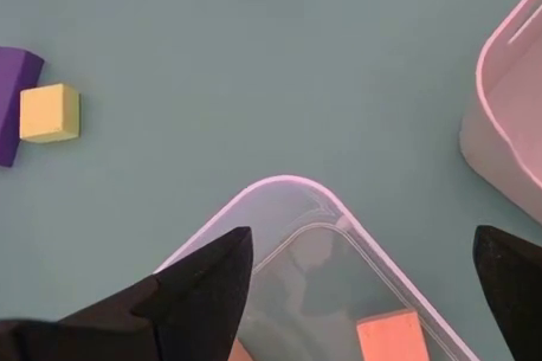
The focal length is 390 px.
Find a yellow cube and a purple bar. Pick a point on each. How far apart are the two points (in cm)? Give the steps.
Yellow cube: at (51, 104), depth ~ 23.4 cm
Purple bar: at (13, 68), depth ~ 24.2 cm
Offset across the image ~ 3.9 cm
Depth offset = 24.2 - 23.4 = 0.8 cm
Distance = sqrt(offset across the image**2 + depth offset**2) = sqrt(3.9**2 + 0.8**2) = 4.0 cm
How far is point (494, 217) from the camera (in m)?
0.199
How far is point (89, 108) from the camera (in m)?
0.248
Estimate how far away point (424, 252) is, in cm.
20.2
